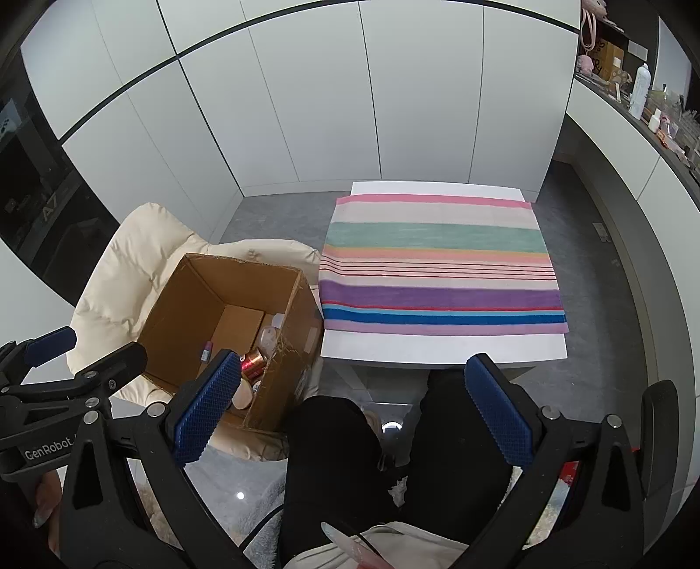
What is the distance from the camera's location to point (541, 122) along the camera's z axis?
84.7 centimetres

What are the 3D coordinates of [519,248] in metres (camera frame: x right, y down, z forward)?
(0.430, -0.070, 0.591)

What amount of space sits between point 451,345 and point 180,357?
1.936 ft

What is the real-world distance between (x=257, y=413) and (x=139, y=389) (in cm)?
37.5

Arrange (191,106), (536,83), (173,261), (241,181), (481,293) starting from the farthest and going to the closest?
(241,181) → (191,106) → (536,83) → (173,261) → (481,293)

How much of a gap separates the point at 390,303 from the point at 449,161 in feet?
3.155

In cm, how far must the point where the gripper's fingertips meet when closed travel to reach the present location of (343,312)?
44.0

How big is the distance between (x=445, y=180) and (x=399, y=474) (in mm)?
1308

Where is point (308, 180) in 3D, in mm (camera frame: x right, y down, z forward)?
(-239, -542, 1442)

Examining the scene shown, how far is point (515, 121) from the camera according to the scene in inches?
35.25

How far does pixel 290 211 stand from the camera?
145.1cm

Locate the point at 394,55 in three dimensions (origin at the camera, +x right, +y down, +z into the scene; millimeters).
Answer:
(171, -867, 788)

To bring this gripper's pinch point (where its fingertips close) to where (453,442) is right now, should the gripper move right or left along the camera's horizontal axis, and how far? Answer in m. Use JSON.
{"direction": "right", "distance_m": 0.151}

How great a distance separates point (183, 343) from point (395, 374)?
2.370ft

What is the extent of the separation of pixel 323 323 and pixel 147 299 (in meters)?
0.485

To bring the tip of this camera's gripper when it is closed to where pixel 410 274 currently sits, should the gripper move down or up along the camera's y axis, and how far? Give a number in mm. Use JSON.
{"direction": "up", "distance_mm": 41}

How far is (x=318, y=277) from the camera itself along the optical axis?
0.633 m

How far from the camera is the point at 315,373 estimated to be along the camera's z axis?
0.552 metres

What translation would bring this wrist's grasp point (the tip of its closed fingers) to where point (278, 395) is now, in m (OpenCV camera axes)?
(-0.116, 0.150, 0.255)

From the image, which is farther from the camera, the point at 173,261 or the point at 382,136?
the point at 382,136

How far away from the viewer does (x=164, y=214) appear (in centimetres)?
58.4

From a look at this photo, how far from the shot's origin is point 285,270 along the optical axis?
0.456 m

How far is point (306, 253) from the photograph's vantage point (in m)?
0.612

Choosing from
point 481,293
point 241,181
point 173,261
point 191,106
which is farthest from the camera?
point 241,181

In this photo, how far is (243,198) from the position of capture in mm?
1606

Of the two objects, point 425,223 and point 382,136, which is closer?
point 425,223

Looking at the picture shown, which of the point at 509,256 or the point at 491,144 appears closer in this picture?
the point at 509,256
